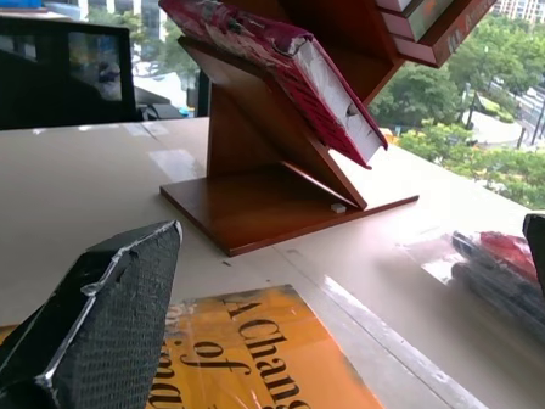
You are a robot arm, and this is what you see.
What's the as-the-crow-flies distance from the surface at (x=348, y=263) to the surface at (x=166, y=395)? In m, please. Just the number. 0.231
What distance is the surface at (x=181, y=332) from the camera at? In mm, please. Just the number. 322
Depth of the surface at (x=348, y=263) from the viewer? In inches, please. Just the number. 18.1
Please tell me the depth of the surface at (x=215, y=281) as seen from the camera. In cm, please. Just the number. 42.0
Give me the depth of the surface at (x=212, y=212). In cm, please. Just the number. 51.4
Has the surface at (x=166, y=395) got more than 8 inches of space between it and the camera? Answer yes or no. Yes.
